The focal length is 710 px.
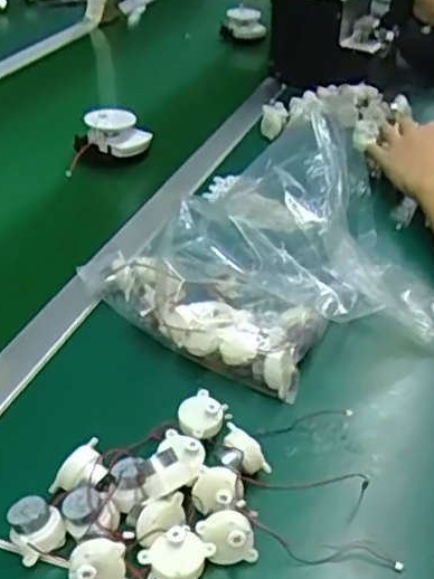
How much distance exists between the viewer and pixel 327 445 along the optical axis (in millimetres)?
522

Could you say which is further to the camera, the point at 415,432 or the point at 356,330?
the point at 356,330

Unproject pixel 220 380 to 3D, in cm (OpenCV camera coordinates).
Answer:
(0.3, 7.5, 58.5)

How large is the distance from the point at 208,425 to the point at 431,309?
0.818ft

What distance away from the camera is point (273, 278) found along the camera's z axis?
0.59 meters

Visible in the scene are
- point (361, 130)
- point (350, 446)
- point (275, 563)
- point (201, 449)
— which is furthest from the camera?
point (361, 130)

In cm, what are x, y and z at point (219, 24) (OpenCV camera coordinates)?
(0.7, -48.6, 136.2)

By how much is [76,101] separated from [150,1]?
17.25 inches

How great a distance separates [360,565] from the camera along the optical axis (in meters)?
0.43

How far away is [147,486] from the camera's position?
44.8cm

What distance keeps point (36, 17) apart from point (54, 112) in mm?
201

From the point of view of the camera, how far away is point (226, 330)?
567 millimetres

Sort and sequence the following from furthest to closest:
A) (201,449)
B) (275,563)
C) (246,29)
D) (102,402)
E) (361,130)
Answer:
(246,29) > (361,130) > (102,402) > (201,449) > (275,563)

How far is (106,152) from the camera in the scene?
3.001ft

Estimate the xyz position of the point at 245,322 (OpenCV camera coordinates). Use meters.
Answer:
(0.024, 0.028, 0.596)

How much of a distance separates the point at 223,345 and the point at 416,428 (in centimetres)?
16.5

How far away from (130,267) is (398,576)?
1.202 feet

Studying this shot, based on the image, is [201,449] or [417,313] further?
[417,313]

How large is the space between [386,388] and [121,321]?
0.24 meters

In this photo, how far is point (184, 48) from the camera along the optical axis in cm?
144.7

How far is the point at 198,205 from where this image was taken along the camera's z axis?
0.68 metres

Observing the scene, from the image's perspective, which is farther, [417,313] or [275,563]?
[417,313]

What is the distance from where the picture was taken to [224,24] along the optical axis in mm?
1358
